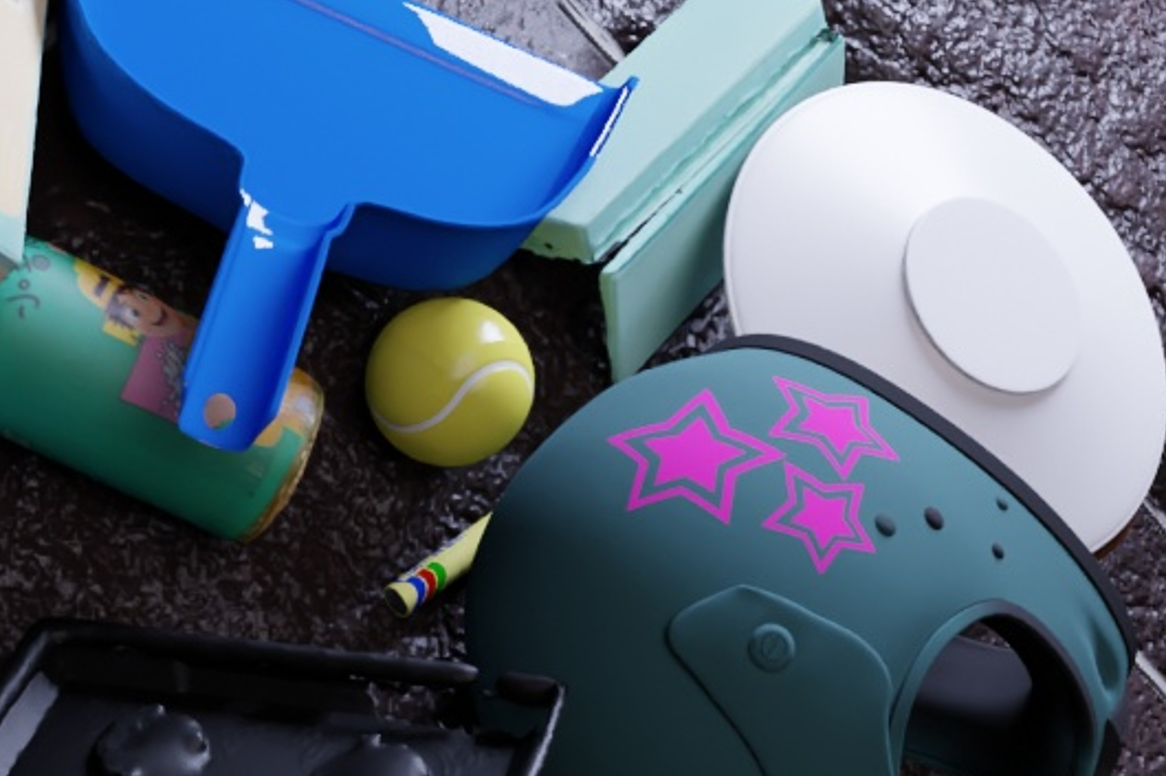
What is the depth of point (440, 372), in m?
0.748
